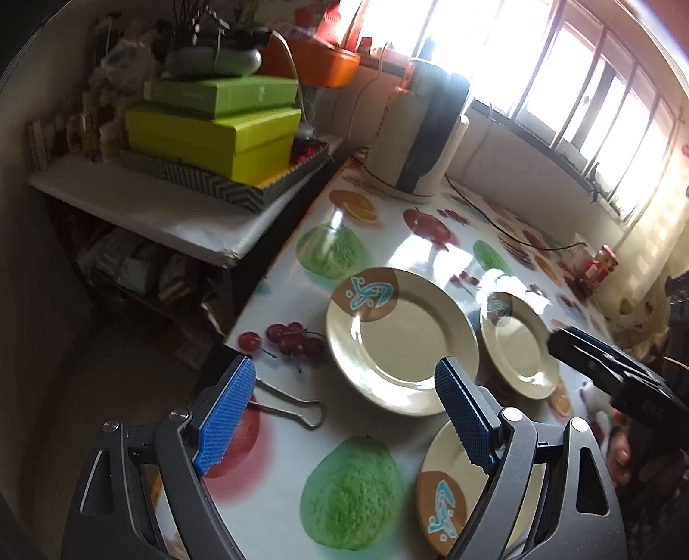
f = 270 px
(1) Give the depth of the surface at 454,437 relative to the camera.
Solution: 17.5 centimetres
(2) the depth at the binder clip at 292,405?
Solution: 17.6 centimetres
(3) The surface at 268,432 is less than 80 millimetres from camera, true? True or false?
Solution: False
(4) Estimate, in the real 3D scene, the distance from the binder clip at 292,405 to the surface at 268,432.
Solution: 2.7 centimetres
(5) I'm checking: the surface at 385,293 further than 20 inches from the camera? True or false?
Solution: False
